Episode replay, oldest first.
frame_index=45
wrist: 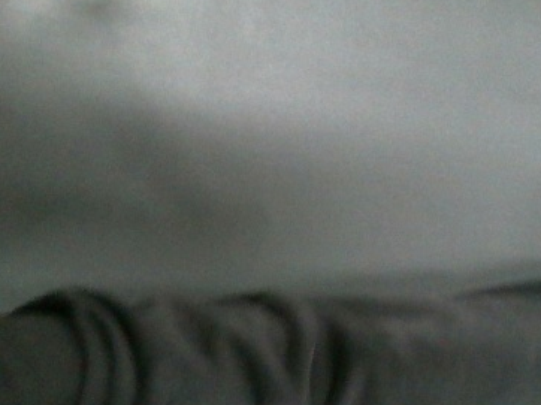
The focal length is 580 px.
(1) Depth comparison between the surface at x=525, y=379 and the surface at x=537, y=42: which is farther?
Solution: the surface at x=537, y=42
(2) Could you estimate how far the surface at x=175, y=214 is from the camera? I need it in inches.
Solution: 19.6 in
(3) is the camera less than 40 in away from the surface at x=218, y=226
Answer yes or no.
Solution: yes
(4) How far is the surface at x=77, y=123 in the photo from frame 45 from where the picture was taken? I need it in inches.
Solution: 19.3 in
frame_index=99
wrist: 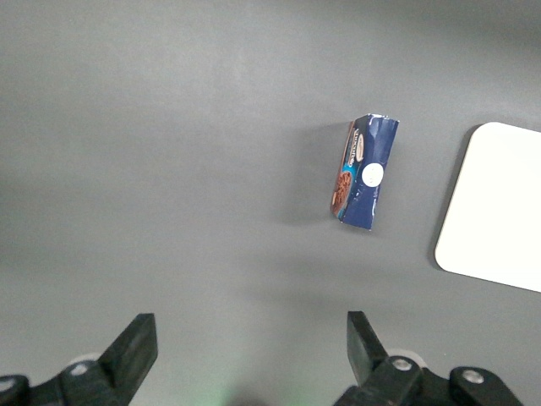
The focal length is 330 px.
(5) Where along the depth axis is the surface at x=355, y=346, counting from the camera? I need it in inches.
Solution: 5.2 in
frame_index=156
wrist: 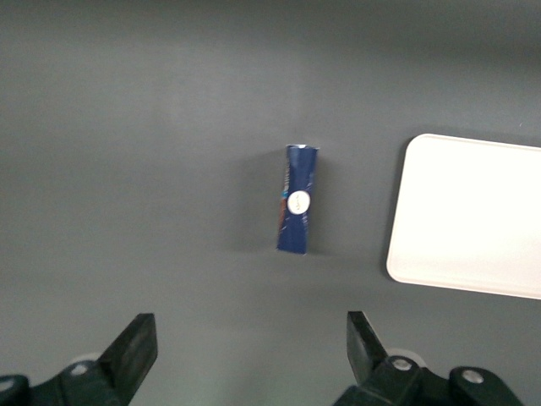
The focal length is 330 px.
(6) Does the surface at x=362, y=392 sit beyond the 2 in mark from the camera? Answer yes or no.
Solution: yes
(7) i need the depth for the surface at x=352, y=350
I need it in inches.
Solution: 5.5 in
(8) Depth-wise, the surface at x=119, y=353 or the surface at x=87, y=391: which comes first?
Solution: the surface at x=87, y=391
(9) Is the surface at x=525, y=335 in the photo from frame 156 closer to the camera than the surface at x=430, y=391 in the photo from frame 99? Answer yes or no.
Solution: no
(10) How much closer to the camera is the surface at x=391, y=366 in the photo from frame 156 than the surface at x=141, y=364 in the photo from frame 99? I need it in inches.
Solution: 1.2 in
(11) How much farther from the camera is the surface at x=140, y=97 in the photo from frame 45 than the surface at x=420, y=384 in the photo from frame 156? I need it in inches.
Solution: 15.3 in
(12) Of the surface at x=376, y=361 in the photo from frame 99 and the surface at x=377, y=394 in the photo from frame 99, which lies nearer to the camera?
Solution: the surface at x=377, y=394 in the photo from frame 99
